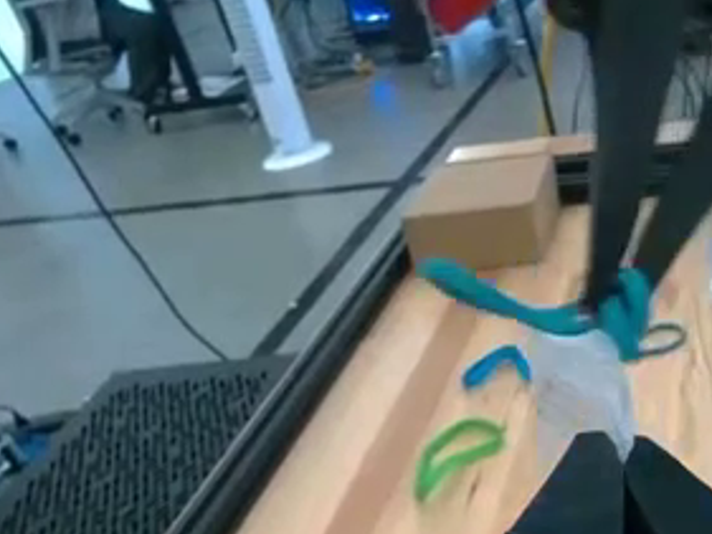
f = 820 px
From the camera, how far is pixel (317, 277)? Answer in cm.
approx. 260.4 cm
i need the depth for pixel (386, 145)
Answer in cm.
approx. 361.3 cm
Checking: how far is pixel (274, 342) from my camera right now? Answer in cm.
approx. 229.0 cm
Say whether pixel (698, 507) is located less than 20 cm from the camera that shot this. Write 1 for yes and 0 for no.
1
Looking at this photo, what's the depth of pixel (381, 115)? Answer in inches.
approx. 159.0 in
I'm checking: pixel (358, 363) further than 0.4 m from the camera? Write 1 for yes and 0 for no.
1
